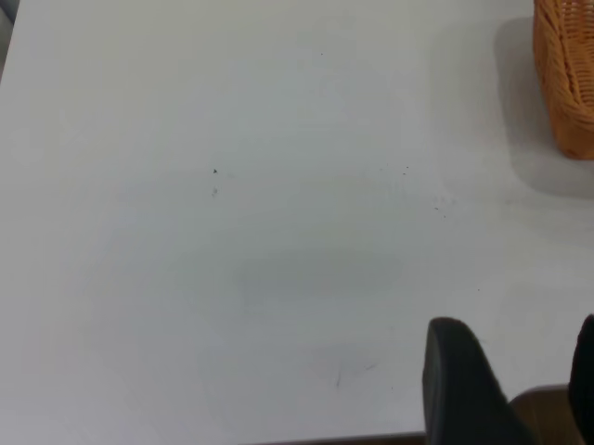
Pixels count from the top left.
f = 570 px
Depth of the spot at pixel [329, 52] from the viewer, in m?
0.556 m.

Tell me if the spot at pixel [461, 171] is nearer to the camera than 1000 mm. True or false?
True.

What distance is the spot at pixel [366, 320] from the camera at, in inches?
17.2 in.

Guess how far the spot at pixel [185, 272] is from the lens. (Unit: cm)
46.1 cm.

